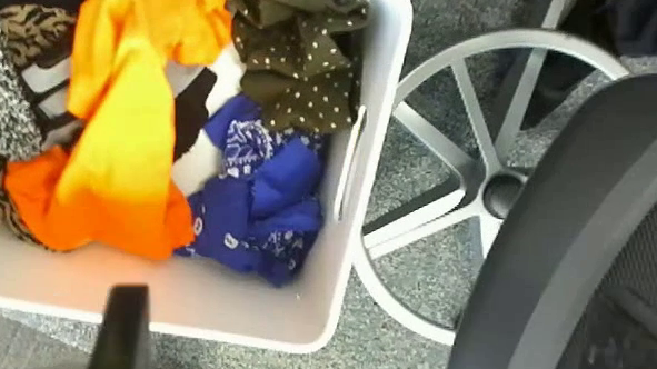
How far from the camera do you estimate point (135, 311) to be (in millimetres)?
140

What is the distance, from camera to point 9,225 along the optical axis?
28.92 inches

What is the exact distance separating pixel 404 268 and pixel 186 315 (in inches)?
40.58

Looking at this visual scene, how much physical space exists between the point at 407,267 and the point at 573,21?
54.8 centimetres

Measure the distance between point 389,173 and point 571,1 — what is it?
44.5 cm

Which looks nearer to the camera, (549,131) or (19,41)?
(19,41)

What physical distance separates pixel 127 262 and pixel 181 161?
10.8 cm

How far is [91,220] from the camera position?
0.708m

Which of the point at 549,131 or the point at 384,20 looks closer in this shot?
the point at 384,20

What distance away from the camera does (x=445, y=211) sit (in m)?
1.547

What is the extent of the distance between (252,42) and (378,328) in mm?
1074

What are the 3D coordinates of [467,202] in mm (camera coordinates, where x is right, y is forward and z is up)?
(249, 1542, -34)

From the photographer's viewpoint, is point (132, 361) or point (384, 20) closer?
point (132, 361)

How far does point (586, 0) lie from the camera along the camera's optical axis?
156.4 centimetres

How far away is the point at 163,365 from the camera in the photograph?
1.631 metres

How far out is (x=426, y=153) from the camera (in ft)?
5.245

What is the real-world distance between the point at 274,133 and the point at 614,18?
96.9 centimetres

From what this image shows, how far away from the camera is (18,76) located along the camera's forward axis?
66.5cm

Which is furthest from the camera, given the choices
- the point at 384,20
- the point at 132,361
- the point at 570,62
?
the point at 570,62

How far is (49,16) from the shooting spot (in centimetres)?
66.3

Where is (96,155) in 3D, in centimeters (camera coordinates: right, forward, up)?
(-19.4, 66.2, 2.5)

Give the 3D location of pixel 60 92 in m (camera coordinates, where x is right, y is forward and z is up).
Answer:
(-0.228, 0.674, 0.079)

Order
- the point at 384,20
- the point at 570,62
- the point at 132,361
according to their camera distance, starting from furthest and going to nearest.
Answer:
the point at 570,62 > the point at 384,20 > the point at 132,361
